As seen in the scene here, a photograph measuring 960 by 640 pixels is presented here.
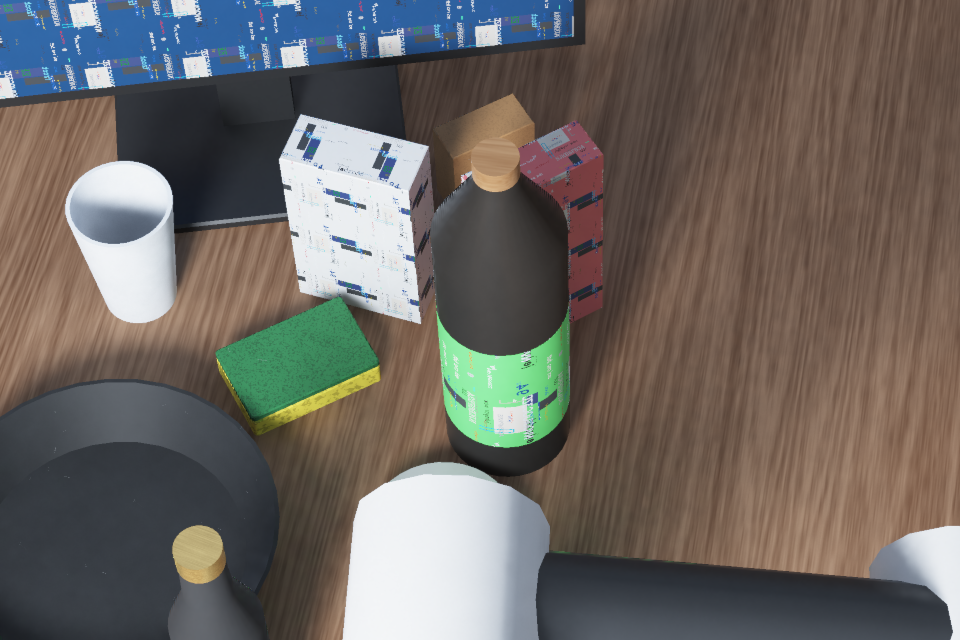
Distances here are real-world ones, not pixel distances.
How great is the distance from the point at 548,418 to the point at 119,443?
0.310m

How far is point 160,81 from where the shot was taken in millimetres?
1959

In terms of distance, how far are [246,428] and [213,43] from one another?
28.4cm

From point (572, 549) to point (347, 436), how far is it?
184 millimetres

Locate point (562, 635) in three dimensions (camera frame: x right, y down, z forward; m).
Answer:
(0.039, 0.150, 1.263)

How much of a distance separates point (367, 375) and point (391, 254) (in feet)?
0.296

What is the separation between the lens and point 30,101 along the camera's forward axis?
1.961 m

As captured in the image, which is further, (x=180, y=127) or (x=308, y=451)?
(x=180, y=127)

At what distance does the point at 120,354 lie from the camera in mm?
1924

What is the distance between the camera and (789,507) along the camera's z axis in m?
1.834

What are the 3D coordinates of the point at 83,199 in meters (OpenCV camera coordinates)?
(-0.282, -0.086, 1.884)

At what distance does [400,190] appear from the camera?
5.897 feet

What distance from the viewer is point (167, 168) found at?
200.5 cm

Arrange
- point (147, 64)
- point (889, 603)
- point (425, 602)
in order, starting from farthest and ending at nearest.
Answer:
point (147, 64) > point (889, 603) > point (425, 602)

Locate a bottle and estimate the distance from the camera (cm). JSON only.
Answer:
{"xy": [503, 315], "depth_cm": 168.8}

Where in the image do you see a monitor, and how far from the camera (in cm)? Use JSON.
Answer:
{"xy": [249, 77], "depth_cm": 196.7}

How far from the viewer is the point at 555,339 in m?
1.741

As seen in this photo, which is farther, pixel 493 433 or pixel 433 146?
pixel 433 146

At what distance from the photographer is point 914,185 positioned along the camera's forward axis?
1.985 metres
